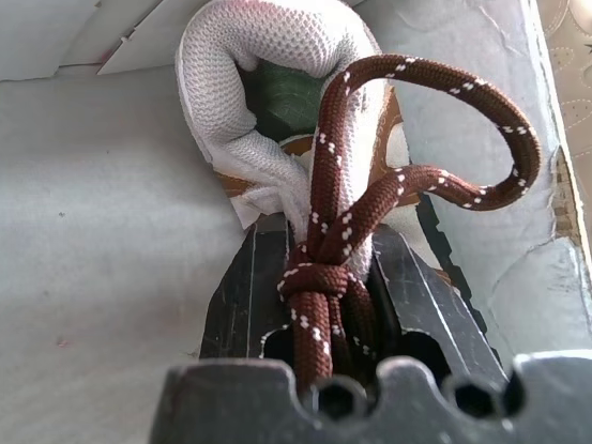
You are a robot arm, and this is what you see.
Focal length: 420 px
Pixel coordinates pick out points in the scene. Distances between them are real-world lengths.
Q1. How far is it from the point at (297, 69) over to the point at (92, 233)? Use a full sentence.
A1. The Euclidean distance from the point at (297, 69) to the point at (92, 233) measures 2.2 inches.

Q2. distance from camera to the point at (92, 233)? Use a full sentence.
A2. Relative to the camera, the point at (92, 233) sits at a depth of 3.5 inches.

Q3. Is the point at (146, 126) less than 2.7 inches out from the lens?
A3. no

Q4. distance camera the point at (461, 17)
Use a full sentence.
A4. The depth at the point at (461, 17) is 4.0 inches.

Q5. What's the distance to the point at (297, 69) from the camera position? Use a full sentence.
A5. From the viewpoint of this photo, the point at (297, 69) is 3.1 inches away.

